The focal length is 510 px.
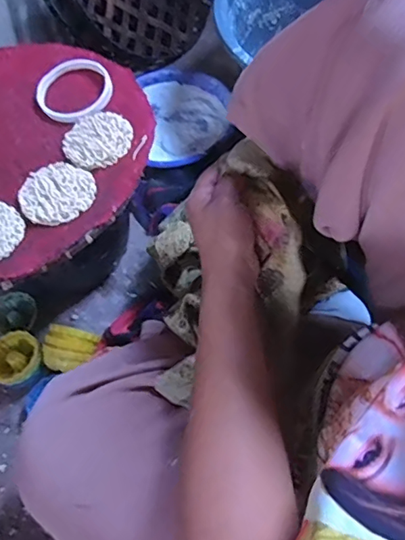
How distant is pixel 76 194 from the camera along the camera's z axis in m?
0.536

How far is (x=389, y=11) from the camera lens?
0.255 meters

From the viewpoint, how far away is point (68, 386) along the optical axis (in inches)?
17.61

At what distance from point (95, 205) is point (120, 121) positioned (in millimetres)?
110

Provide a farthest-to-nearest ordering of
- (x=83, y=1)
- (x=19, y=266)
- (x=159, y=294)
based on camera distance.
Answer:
(x=83, y=1), (x=159, y=294), (x=19, y=266)

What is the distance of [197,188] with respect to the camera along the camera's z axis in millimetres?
432

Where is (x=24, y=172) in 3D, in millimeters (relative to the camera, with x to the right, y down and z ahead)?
(-193, -108, 569)

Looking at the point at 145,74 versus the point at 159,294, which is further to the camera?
the point at 145,74

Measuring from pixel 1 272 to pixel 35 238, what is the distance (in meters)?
0.046

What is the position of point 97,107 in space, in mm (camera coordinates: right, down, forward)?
(-121, -190, 590)

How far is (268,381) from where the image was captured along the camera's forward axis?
388 mm

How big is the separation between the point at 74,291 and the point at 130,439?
34.6 cm

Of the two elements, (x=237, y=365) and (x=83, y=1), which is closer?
(x=237, y=365)

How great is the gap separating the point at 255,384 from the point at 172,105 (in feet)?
2.071

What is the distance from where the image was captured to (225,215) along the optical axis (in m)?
0.399

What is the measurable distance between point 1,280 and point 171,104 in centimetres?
50.3

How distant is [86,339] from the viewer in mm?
650

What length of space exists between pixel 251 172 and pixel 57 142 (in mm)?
258

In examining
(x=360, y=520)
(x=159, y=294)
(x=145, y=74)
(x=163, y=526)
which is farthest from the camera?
(x=145, y=74)

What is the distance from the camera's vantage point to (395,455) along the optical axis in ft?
0.869

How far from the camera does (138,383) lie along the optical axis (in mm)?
438

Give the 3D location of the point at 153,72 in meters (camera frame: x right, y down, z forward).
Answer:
(-0.088, -0.359, 0.909)

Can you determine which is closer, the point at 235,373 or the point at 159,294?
the point at 235,373
